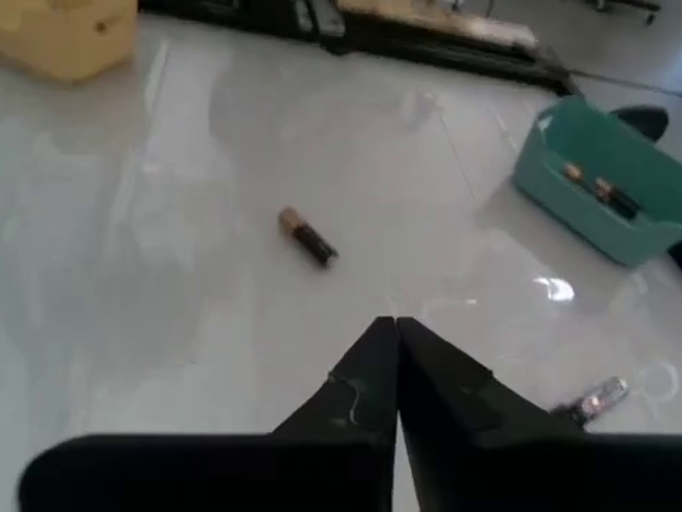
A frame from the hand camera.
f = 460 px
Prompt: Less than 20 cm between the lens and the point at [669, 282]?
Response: No

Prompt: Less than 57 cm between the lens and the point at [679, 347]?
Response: Yes

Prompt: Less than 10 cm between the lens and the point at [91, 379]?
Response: No

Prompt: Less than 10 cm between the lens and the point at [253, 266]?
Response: No

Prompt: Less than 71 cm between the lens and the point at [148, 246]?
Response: Yes

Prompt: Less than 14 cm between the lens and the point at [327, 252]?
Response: No

